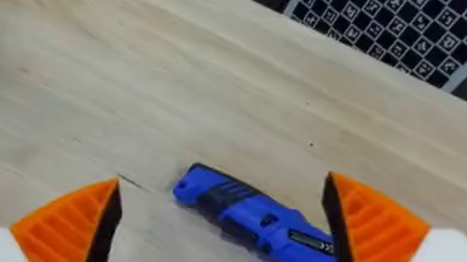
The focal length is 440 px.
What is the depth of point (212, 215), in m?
0.409
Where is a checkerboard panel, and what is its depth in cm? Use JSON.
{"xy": [396, 12], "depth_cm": 140.9}
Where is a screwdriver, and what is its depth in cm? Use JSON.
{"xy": [255, 226], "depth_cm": 39.2}
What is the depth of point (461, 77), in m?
1.348
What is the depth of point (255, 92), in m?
0.517
